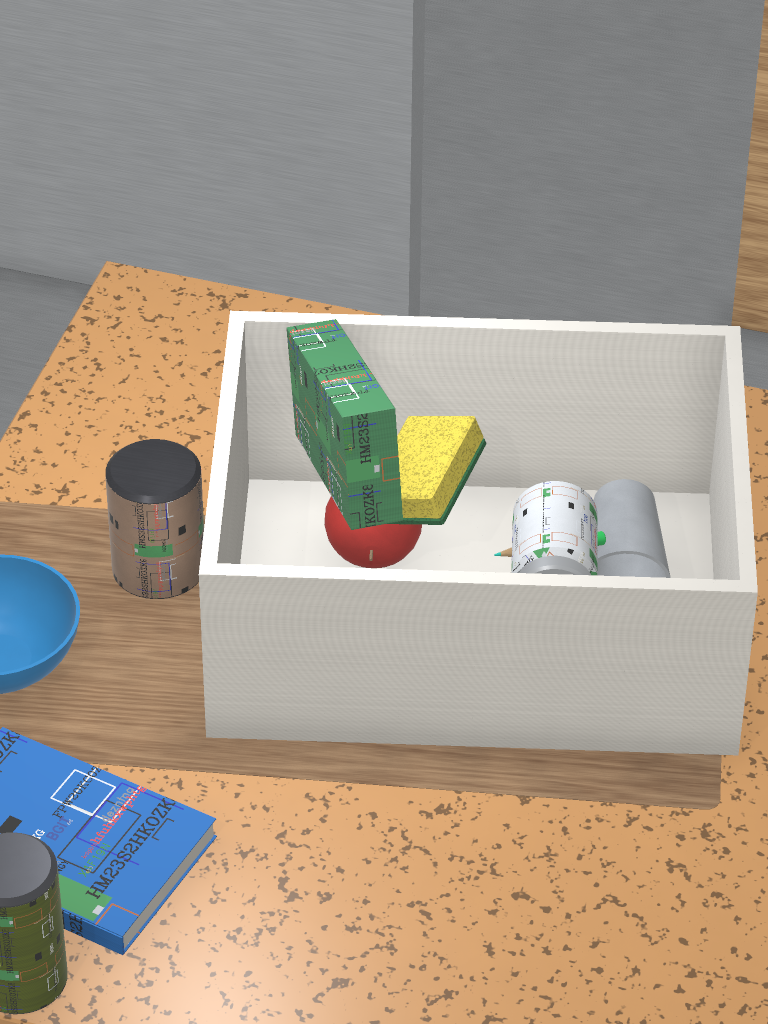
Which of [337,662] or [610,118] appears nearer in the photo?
[337,662]

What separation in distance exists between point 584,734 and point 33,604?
0.443 metres

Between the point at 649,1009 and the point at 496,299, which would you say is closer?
the point at 649,1009

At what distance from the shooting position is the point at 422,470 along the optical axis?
2.460 metres

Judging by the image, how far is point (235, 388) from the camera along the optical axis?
96.38 inches

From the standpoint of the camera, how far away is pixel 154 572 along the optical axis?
249.6 cm

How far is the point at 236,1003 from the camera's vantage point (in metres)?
2.226

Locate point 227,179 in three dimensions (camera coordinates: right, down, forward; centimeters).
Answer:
(-18.3, -38.8, 373.7)

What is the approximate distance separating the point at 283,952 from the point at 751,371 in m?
1.693

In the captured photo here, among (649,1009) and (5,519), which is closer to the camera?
(649,1009)

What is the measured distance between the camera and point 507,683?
2.360m

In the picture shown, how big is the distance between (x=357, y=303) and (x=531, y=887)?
1.591 metres

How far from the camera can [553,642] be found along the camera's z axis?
232.9 cm

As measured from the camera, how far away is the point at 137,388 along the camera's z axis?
2.710m

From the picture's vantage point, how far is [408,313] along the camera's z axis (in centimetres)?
379.0

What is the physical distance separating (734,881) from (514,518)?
1.054 feet

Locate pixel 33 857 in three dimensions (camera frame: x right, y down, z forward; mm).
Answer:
(-237, 233, 2162)
